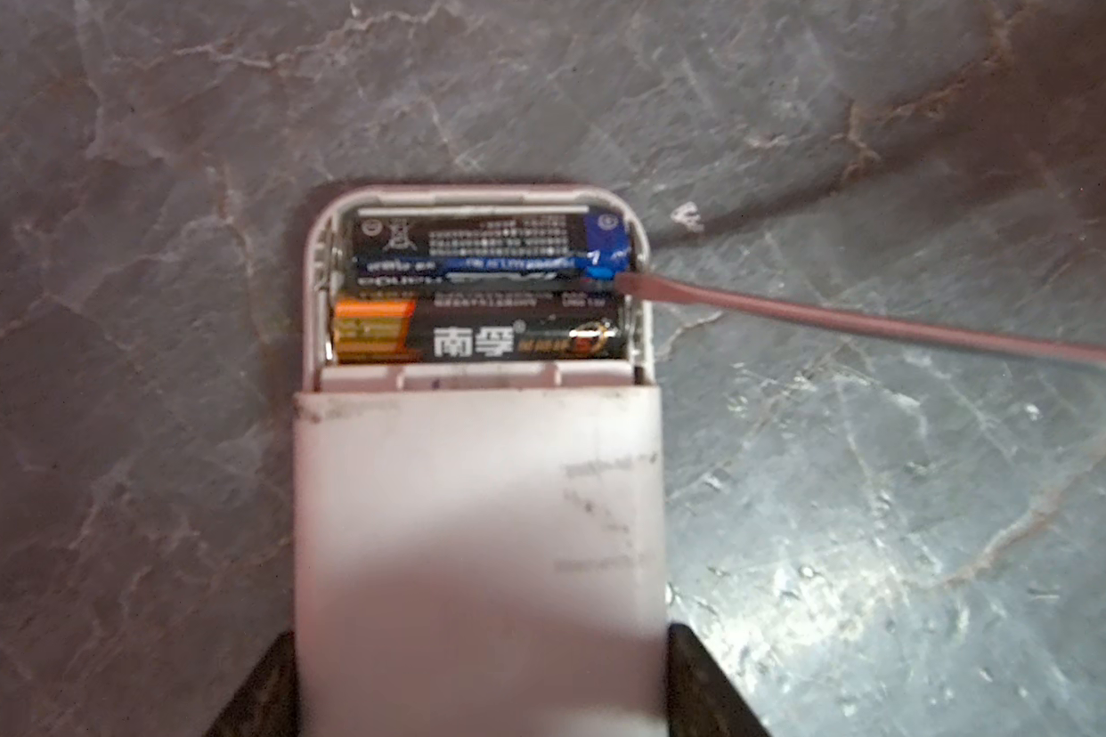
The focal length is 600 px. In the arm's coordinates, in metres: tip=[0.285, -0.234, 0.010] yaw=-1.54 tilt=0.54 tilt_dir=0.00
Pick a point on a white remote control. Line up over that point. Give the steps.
White remote control: at (479, 513)
Going straight down, the gripper lands at: (475, 668)
Offset right in the image ≈ 0.001 m
Offset up in the image ≈ 0.026 m
Image right, in the arm's axes = (cos(yaw), sin(yaw)) = (cos(-1.54), sin(-1.54)) = (0.031, -1.000)
Image up, in the arm's axes = (-sin(yaw), cos(yaw)) = (1.000, 0.031)
Move = offset right × image right + offset up × image up = 0.001 × (0.031, -1.000) + 0.026 × (1.000, 0.031) = (0.026, 0.000) m
New position = tip + move = (0.285, -0.234) + (0.026, 0.000) = (0.311, -0.234) m
Distance to move = √(0.026² + 0.000²) = 0.026 m
Lined up to begin with (within 0.02 m)? 0.026 ≥ 0.02, so no
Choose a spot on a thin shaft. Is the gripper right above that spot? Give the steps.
Thin shaft: at (973, 341)
Going straight down, the gripper lands at: (475, 668)
Offset right in the image ≈ 0.086 m
Offset up in the image ≈ 0.047 m
Image right, in the arm's axes = (cos(yaw), sin(yaw)) = (cos(-1.54), sin(-1.54)) = (0.031, -1.000)
Image up, in the arm's axes = (-sin(yaw), cos(yaw)) = (1.000, 0.031)
Move = offset right × image right + offset up × image up = 0.086 × (0.031, -1.000) + 0.047 × (1.000, 0.031) = (0.050, -0.085) m
New position = tip + move = (0.285, -0.234) + (0.050, -0.085) = (0.335, -0.319) m
Distance to move = √(0.050² + (-0.085)²) = 0.099 m
Lined up (within 0.02 m)? 0.099 ≥ 0.02, so no
